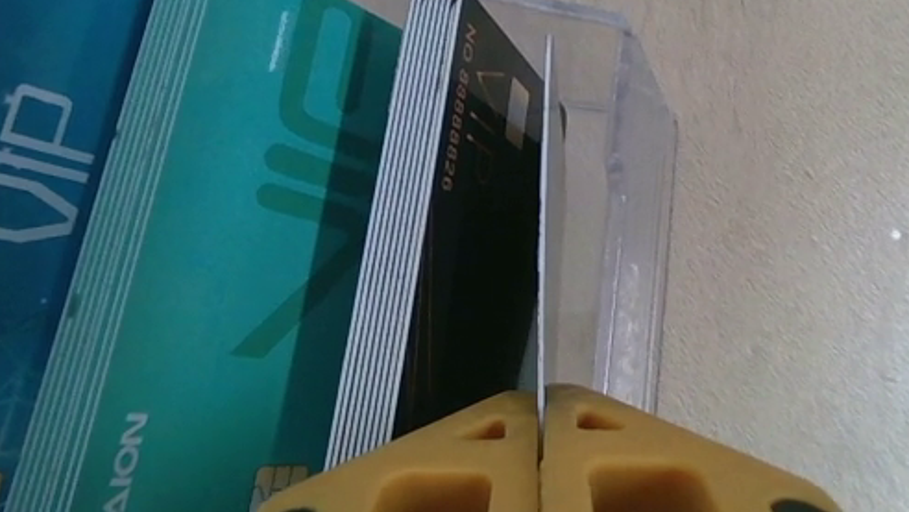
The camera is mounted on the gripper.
Numbering the items starting from the image's right edge, which gets number 1, the teal credit card at x=224, y=316 or the blue credit card at x=47, y=17?
1) the teal credit card 2) the blue credit card
1
If this image were projected onto a see-through screen, is the blue credit card at x=47, y=17 on the right or left for viewers on the projector's side?
1) left 2) right
1
Looking at this photo directly, which side of the picture is the teal credit card at x=224, y=316 on, left or right?
1) right 2) left
2
